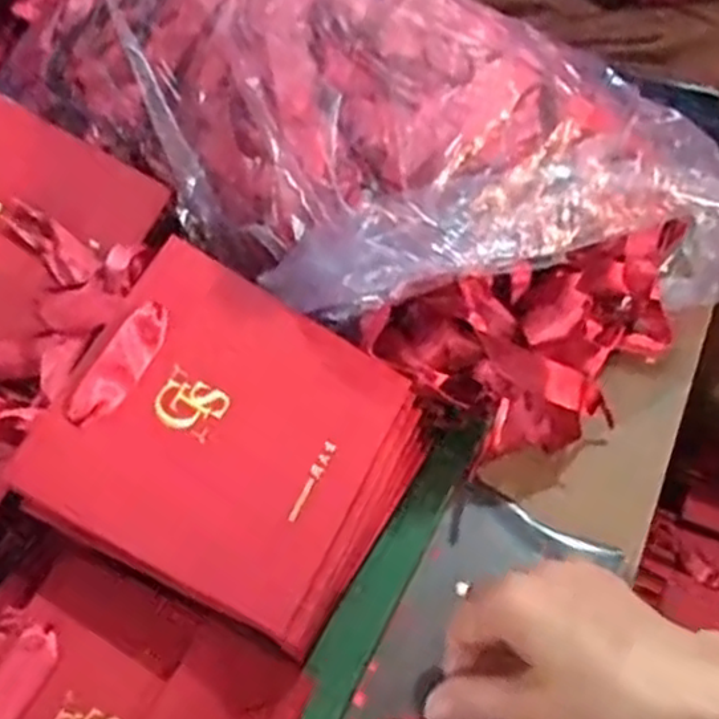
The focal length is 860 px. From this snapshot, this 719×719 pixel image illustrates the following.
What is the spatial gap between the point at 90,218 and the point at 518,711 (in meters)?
0.339

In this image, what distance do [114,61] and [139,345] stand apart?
0.206 metres

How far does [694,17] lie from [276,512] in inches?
20.33

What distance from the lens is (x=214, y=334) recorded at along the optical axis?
1.348 feet

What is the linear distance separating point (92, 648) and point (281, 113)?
0.950 feet

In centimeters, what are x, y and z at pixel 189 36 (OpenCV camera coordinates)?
(-9.8, -18.6, 50.3)

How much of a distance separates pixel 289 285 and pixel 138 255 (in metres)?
0.076

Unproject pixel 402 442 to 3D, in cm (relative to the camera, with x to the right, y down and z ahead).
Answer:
(2.2, 4.3, 44.5)

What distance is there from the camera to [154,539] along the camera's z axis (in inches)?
14.87

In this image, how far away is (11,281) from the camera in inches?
18.17

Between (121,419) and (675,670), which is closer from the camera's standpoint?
(675,670)

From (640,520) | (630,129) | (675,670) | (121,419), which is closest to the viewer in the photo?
(675,670)

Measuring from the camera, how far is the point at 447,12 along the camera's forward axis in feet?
1.600

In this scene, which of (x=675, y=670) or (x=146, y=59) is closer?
(x=675, y=670)

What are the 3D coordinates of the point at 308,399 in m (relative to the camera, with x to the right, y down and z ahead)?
(-0.025, 0.020, 0.420)

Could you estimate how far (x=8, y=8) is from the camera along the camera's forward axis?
0.603m

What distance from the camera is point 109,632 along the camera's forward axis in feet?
1.310

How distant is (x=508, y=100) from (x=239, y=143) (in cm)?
14.8

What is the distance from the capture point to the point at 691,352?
0.526 m

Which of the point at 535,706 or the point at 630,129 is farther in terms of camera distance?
the point at 630,129

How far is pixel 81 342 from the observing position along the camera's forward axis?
0.406 m

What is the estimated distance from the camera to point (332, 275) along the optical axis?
422 mm

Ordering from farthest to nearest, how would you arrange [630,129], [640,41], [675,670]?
[640,41]
[630,129]
[675,670]
